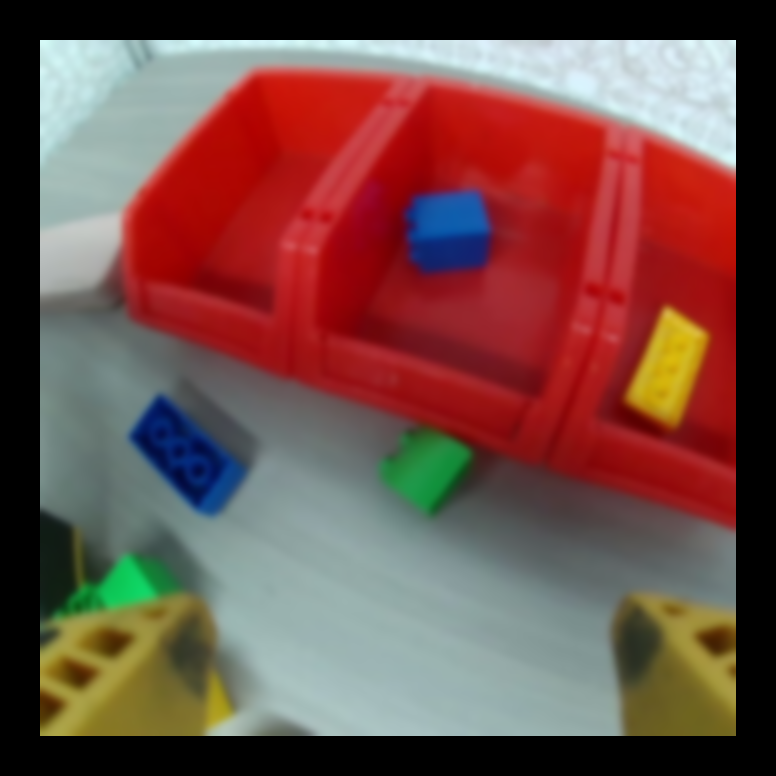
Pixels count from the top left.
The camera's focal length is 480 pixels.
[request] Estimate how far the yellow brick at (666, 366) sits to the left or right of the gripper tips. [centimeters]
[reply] It's 12.8 centimeters to the right.
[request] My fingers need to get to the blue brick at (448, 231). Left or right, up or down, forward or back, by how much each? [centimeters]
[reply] It's 1.3 centimeters to the right, 4.8 centimeters up and 19.2 centimeters forward.
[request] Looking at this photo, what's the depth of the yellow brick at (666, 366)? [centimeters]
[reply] Its depth is about 22.6 centimeters.
